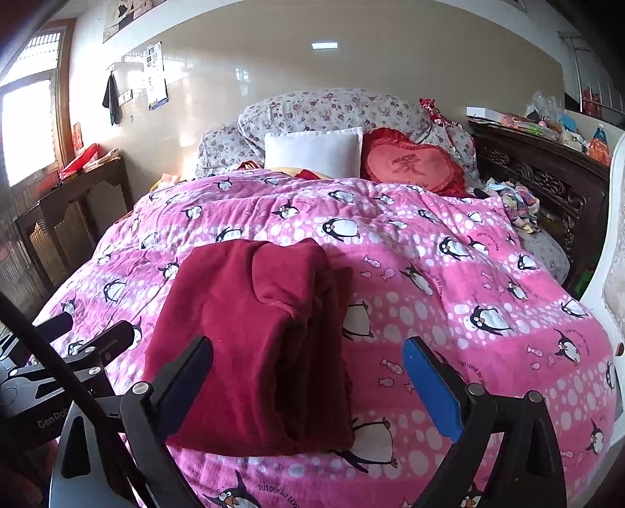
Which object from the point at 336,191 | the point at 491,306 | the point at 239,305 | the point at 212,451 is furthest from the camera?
the point at 336,191

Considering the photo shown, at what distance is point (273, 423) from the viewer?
11.4cm

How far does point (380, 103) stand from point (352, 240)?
88.0cm

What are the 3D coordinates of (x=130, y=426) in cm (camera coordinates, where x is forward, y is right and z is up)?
(4.3, -5.1, -4.5)

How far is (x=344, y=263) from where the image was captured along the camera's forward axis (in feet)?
0.984

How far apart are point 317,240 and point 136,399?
0.304m

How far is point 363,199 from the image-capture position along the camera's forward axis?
452 millimetres

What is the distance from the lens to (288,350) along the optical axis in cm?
15.1

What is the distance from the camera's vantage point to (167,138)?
125.4cm

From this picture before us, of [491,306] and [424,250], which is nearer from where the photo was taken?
[491,306]

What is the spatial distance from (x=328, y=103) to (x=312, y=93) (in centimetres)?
9.9

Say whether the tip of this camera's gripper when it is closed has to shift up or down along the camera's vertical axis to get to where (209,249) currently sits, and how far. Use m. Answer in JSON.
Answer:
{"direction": "up", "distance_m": 0.062}

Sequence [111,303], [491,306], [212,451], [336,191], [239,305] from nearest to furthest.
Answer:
[212,451], [239,305], [491,306], [111,303], [336,191]

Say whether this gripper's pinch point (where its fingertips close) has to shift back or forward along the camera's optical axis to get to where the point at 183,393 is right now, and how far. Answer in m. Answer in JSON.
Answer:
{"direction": "back", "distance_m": 0.056}

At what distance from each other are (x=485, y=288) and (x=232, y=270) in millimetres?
322

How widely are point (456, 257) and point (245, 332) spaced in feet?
1.022

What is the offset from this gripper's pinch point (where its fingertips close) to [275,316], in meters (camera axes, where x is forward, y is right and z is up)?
(0.023, -0.022, 0.006)

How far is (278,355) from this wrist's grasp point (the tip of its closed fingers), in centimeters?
2.8

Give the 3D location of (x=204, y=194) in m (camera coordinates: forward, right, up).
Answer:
(0.482, -0.230, 0.165)

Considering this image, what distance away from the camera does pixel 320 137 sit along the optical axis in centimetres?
84.7

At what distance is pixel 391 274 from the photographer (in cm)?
28.1

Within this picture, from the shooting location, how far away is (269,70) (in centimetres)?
97.7

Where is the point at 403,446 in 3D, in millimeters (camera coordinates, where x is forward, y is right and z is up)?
(139, 75, -139)

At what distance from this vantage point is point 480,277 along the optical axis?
0.906 ft

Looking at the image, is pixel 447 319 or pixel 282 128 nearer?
pixel 447 319

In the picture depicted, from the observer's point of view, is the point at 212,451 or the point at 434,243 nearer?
the point at 212,451

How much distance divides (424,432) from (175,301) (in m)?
0.267
